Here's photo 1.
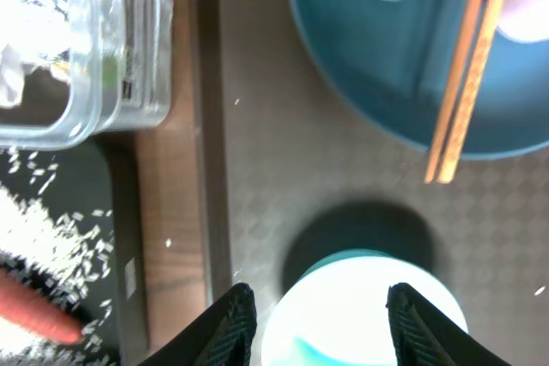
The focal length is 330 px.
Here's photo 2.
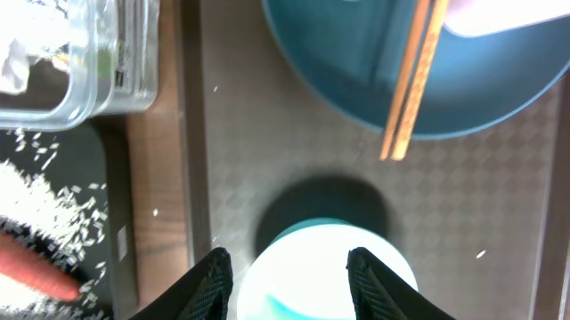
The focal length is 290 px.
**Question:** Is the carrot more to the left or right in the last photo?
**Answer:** left

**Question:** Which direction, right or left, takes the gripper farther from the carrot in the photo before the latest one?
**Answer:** right

